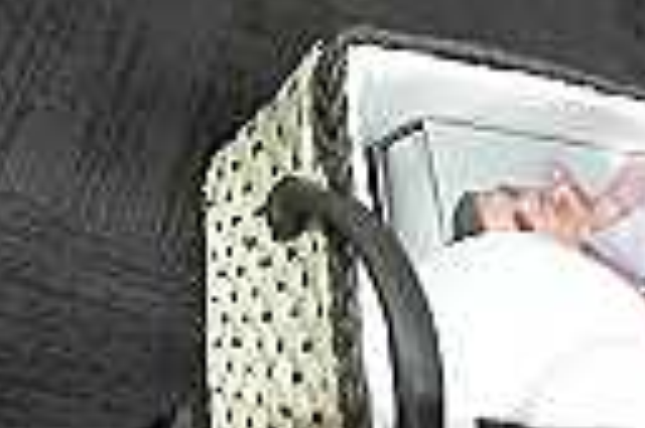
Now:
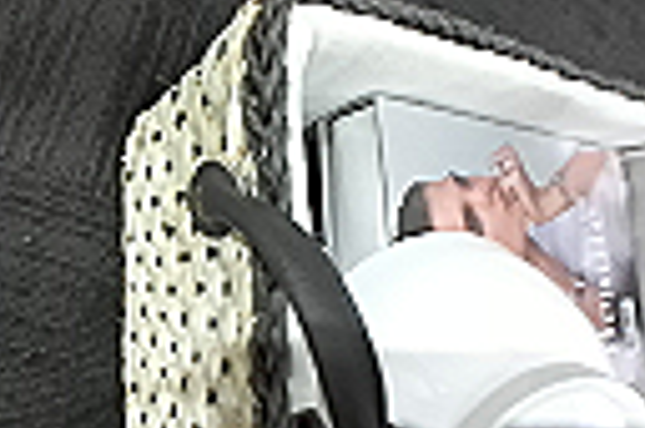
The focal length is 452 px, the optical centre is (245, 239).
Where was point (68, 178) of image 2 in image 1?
[138, 235]
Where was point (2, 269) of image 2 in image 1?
[80, 319]
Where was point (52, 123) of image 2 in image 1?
[125, 187]
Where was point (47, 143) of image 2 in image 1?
[121, 204]
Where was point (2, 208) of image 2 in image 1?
[81, 264]
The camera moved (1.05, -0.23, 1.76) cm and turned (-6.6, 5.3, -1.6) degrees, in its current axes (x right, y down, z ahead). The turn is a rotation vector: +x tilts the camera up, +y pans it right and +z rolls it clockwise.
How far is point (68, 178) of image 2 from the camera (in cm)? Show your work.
Match in image 1: (138, 235)
Lens distortion: small
With the camera's turn undone = (138, 235) rotated by (6.6, -5.3, 1.6) degrees = (93, 178)
Parallax in x = 93 - 68 = 25 px
Pixels from centre = 93 - 245 = -152 px
Depth = (focal length * move right - pixels from centre * move ahead) / parallax = (452 * 1.05 - (-152) * 1.76) / 25 = (474.6 - (-267.52)) / 25 = 742.12 / 25 = 29.7 cm
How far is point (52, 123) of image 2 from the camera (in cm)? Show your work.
Match in image 1: (125, 187)
Lens distortion: small
With the camera's turn undone = (125, 187) rotated by (6.6, -5.3, 1.6) degrees = (78, 127)
Parallax in x = 78 - 52 = 26 px
Pixels from centre = 78 - 245 = -167 px
Depth = (focal length * move right - pixels from centre * move ahead) / parallax = (452 * 1.05 - (-167) * 1.76) / 26 = (474.6 - (-293.92)) / 26 = 768.52 / 26 = 29.6 cm
